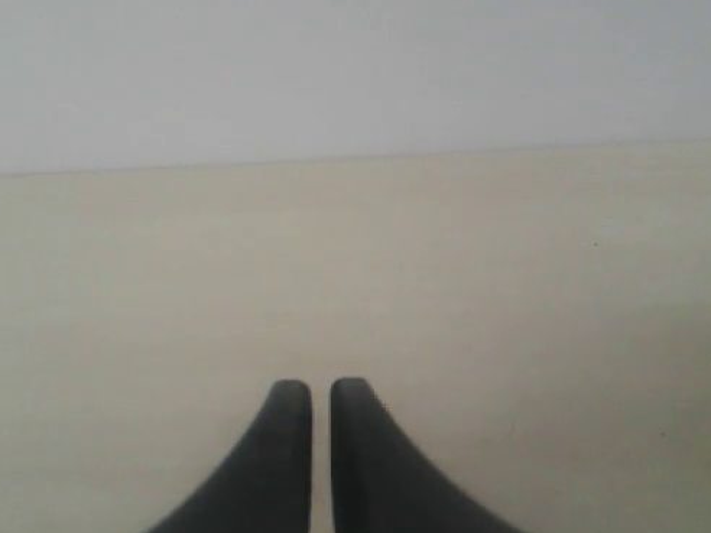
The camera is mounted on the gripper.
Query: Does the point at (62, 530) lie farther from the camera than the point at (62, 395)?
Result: no
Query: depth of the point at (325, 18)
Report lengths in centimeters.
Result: 60.3 centimetres
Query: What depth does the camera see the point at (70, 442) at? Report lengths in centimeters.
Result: 37.4 centimetres
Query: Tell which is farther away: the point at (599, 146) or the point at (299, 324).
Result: the point at (599, 146)
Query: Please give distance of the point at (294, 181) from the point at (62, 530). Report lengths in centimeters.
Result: 39.0 centimetres
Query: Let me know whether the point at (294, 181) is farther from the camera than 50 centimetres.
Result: yes
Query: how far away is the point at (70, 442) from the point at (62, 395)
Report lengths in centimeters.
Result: 4.2 centimetres
